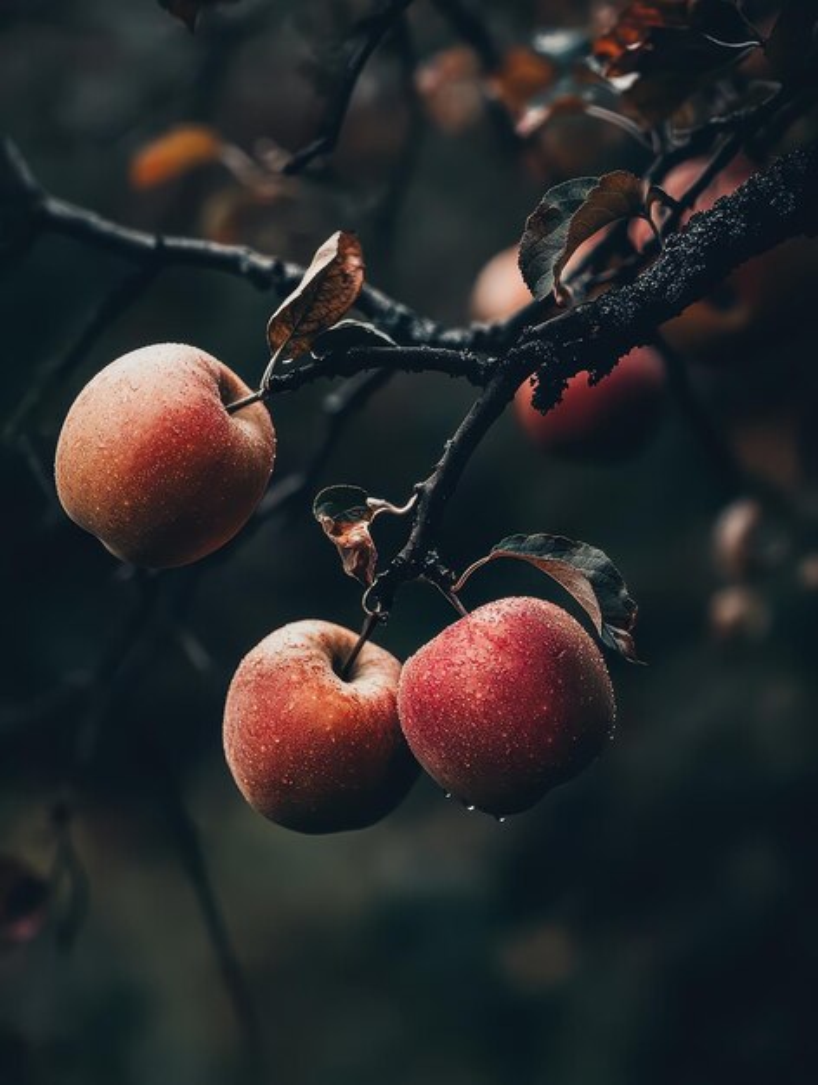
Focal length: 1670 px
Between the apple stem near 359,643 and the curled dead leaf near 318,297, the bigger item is the curled dead leaf.
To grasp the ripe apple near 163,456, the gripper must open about 2.9 in.
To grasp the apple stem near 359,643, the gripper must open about 0.1 in.
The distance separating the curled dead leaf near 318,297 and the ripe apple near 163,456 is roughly 2.9 in.
